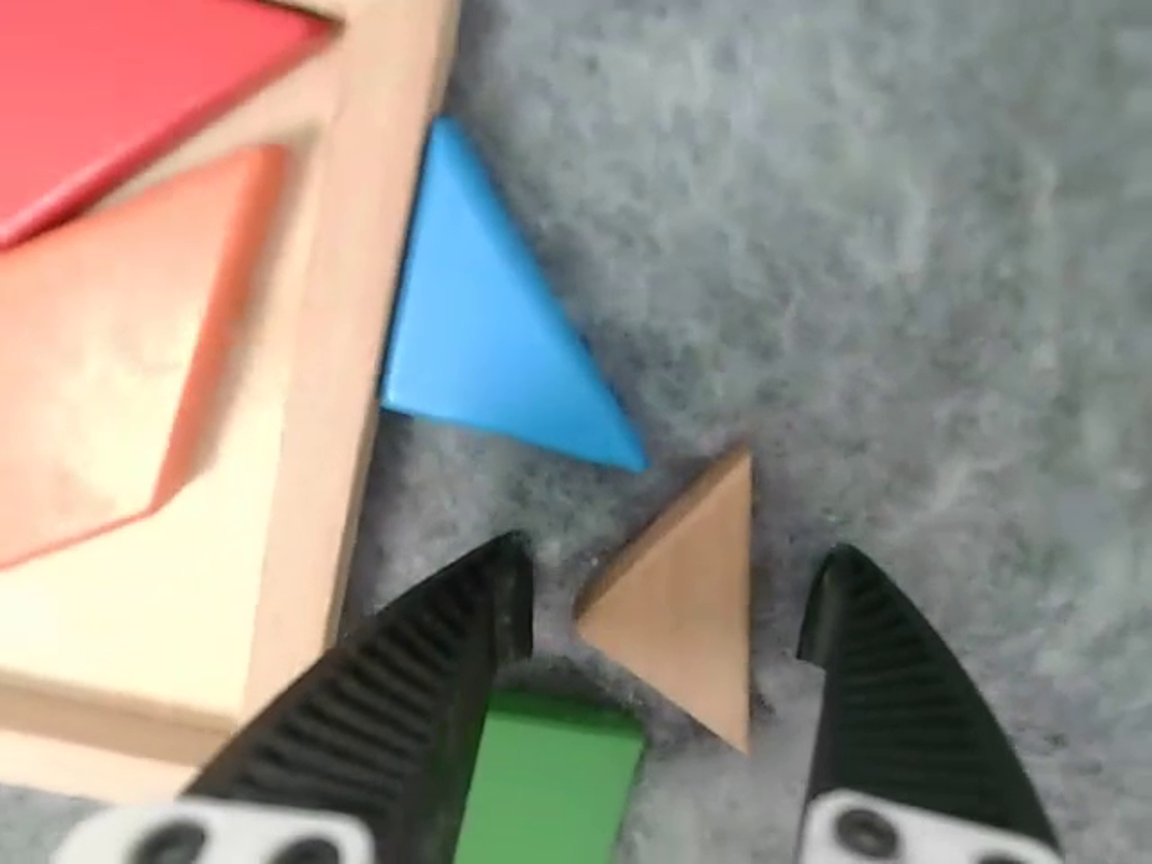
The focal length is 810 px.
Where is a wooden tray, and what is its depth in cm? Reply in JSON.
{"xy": [369, 326], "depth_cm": 10.0}
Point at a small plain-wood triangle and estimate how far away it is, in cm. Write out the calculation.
Location: (683, 614)
Endpoints: (580, 598), (749, 599)
Size in pixels = sqrt((749 - 580)**2 + (599 - 598)**2) = 169 px
Actual size ~ 2.3 cm
Distance from the camera = focal length * actual size / size in pixels = 810 * 2.3 / 169 = 11.0 cm
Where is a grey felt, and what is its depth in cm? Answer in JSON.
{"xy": [866, 234], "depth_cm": 10.2}
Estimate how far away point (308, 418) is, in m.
0.105
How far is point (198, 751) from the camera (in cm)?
12.1
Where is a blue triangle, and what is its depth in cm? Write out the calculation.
Location: (479, 333)
Endpoints: (382, 383), (549, 288)
Size in pixels = sqrt((549 - 382)**2 + (383 - 288)**2) = 192 px
Actual size ~ 2.4 cm
Distance from the camera = focal length * actual size / size in pixels = 810 * 2.4 / 192 = 10.1 cm
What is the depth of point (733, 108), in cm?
9.7
